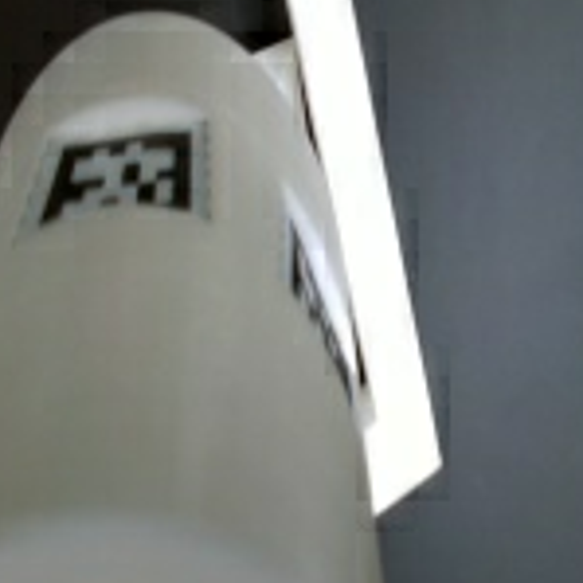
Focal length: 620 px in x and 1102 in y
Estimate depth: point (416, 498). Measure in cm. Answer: 26.9 cm
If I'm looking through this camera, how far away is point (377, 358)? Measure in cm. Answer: 22.9 cm
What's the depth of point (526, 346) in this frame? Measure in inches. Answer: 10.4 in
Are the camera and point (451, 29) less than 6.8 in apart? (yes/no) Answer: no
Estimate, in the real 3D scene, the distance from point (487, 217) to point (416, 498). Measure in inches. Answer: 3.0 in
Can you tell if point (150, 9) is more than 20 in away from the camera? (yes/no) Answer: no
